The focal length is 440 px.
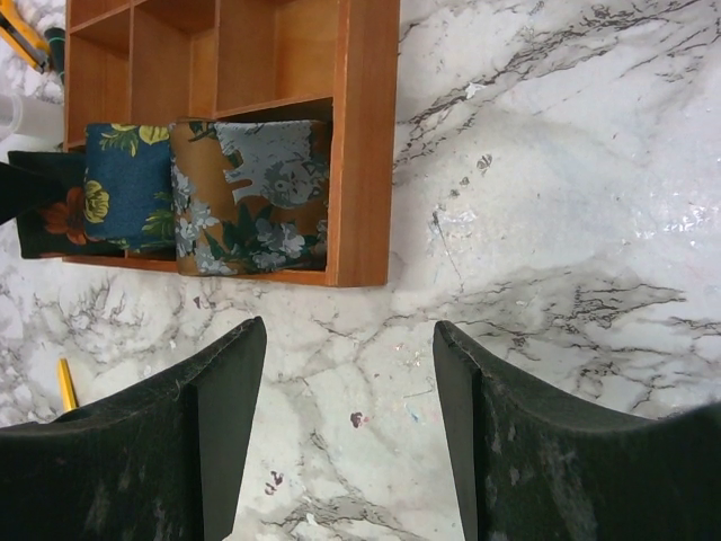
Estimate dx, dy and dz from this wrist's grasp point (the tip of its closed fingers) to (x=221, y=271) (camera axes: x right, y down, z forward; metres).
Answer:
(-0.061, -0.021, 0.056)

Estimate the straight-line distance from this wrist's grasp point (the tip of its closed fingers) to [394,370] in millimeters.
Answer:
99

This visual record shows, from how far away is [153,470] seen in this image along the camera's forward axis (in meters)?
0.07

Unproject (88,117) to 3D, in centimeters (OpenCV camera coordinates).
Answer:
(-21.6, -12.2, 34.1)

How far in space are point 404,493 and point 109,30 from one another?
1.217 ft

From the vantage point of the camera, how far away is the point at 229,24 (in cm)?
24.6

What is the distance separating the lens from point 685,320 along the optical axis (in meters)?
0.17

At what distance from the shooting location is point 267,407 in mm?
290

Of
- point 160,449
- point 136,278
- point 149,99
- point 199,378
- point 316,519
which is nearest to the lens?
point 160,449

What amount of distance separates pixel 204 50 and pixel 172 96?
41 mm

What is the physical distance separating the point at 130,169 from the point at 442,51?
0.17 meters

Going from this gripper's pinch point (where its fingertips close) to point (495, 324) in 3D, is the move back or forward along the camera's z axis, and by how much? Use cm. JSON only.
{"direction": "forward", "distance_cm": 6.2}

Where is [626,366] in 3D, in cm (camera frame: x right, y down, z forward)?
(11.0, 3.9, 18.3)

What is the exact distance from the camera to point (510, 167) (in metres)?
0.21

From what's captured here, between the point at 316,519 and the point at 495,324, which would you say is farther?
the point at 316,519

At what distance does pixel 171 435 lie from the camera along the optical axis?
7.9 centimetres

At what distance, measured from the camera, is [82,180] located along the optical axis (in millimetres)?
281

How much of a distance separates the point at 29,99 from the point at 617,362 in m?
0.48

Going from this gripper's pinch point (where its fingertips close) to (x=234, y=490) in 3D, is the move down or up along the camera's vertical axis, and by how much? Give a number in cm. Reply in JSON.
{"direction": "down", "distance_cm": 3.8}

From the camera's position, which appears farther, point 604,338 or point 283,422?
point 283,422

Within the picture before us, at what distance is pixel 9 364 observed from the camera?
0.50 meters

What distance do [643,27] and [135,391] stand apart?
22.2 centimetres

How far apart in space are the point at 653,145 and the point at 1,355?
2.143ft

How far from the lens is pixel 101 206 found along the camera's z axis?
0.23 m

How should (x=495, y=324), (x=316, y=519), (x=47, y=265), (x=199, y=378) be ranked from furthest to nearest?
(x=47, y=265), (x=316, y=519), (x=495, y=324), (x=199, y=378)

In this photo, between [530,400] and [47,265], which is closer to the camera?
[530,400]

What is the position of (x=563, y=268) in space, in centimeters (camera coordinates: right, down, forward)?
(8.9, -0.2, 19.5)
